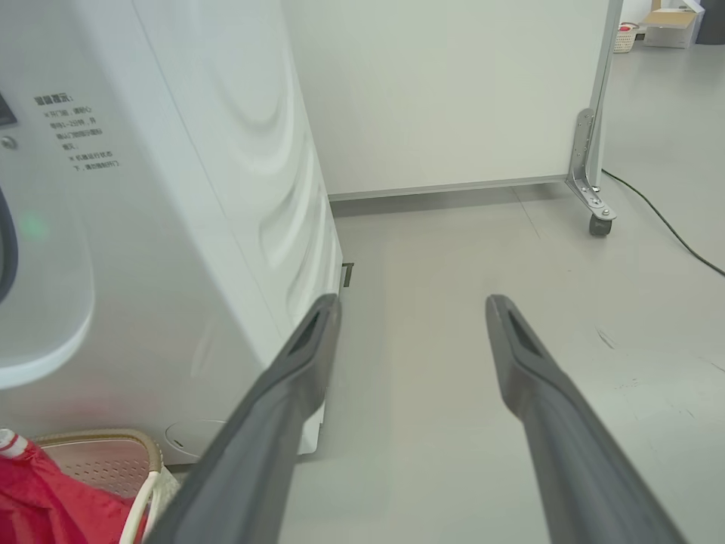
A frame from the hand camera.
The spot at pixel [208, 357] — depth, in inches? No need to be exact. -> Roughly 13 in from the viewpoint.
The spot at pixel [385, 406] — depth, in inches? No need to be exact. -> Roughly 20 in from the viewpoint.
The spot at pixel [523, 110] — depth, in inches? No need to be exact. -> Roughly 28 in from the viewpoint.
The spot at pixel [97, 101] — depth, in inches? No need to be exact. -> Roughly 8 in from the viewpoint.
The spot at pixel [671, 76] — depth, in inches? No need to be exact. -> Roughly 58 in from the viewpoint.
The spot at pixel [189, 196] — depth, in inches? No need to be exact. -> Roughly 10 in from the viewpoint.
